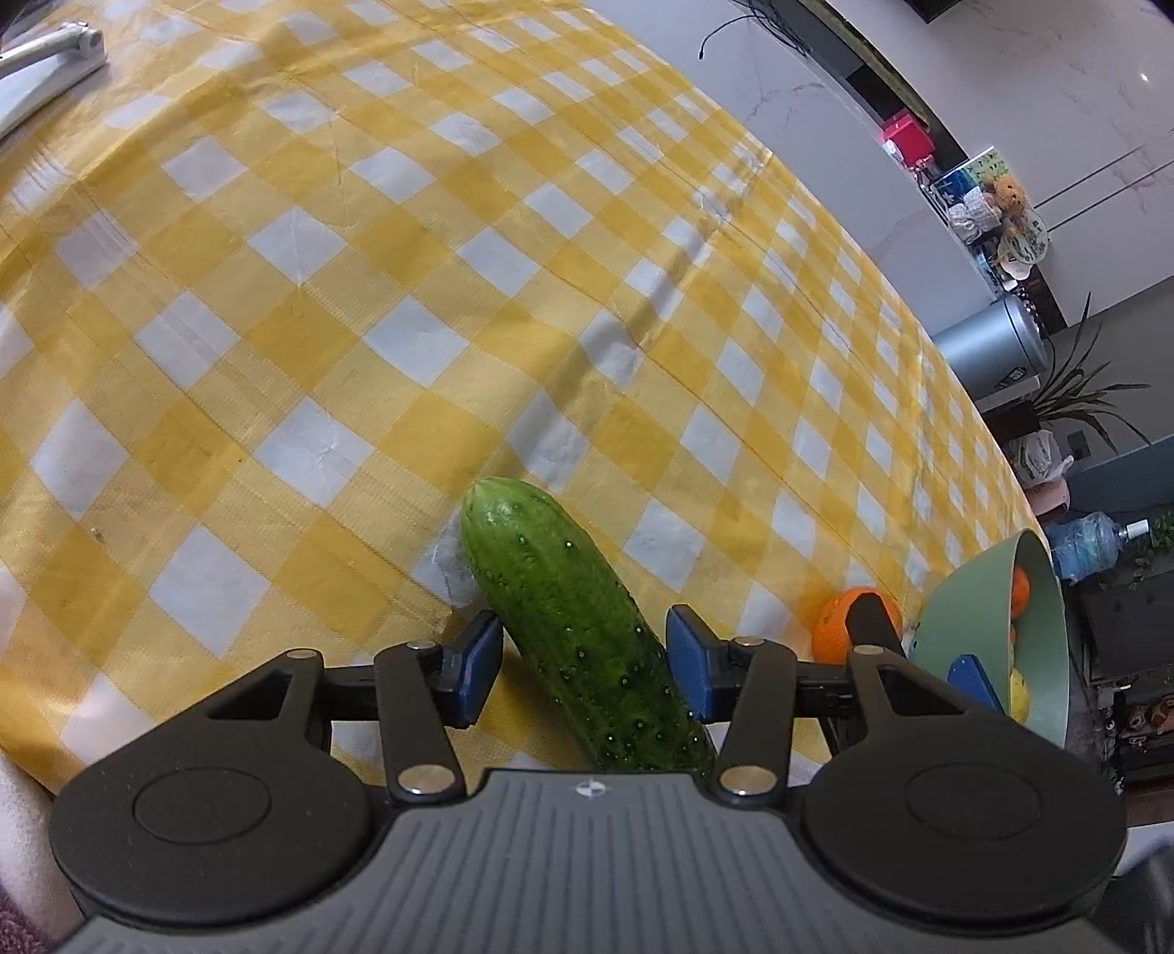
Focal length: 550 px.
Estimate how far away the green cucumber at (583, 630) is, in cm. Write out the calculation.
Actual size ~ 3.3 cm
Edges: (529, 665), (633, 599)
Size in pixels = sqrt((633 - 529)**2 + (665 - 599)**2) = 123 px
Distance from the camera = focal length * actual size / size in pixels = 550 * 3.3 / 123 = 14.8 cm
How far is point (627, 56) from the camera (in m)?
0.336
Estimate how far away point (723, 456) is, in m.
0.244
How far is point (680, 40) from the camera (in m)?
1.121
